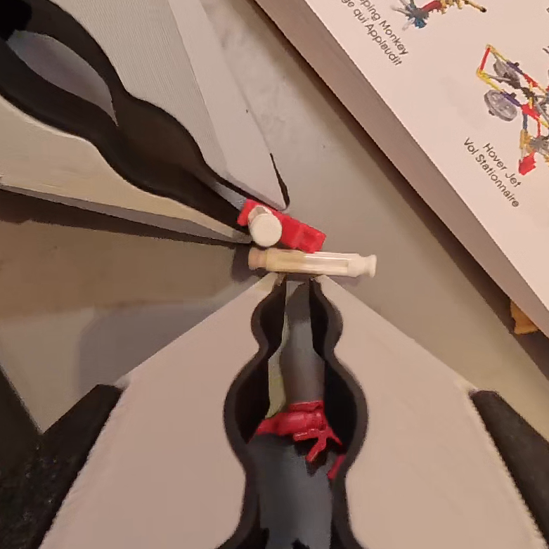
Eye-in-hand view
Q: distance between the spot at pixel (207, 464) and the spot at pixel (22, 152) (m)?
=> roughly 0.092 meters
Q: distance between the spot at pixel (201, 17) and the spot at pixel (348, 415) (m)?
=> roughly 0.088 meters
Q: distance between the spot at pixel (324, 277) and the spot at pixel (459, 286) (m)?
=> roughly 0.046 meters
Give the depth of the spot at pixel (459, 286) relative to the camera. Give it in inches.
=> It's 6.4 inches away.
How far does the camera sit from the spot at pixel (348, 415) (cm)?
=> The camera is 10.0 centimeters from the spot at pixel (348, 415).
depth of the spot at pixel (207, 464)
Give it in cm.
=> The camera is 7.9 centimeters from the spot at pixel (207, 464).
